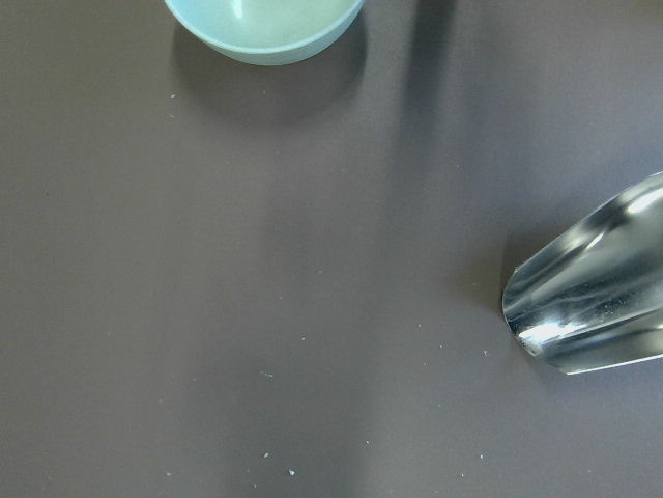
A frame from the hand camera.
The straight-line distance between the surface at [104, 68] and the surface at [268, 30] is 119 mm.
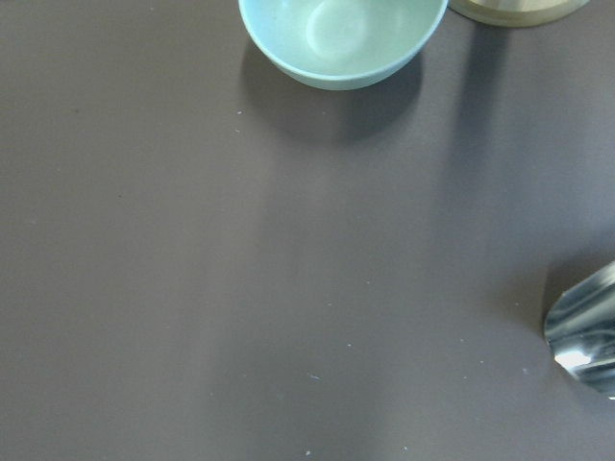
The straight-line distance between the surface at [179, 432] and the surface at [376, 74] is 272 mm.
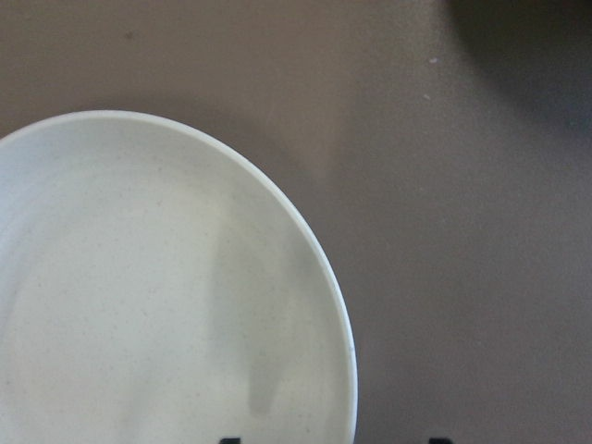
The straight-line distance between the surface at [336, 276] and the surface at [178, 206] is 73 mm.
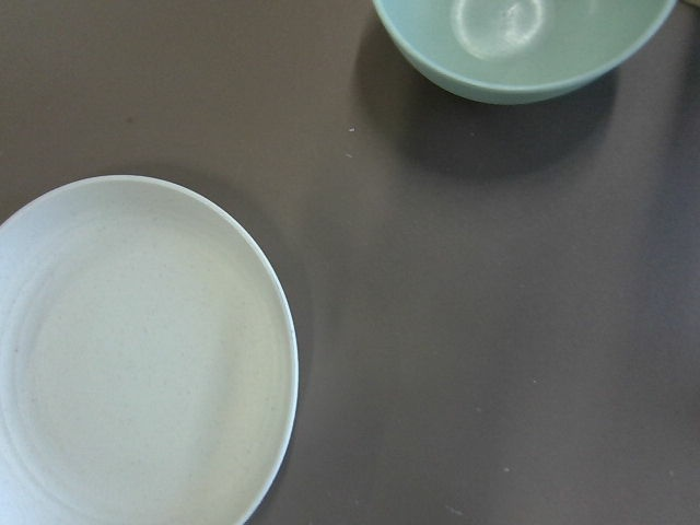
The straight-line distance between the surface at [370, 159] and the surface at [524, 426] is 156 mm.
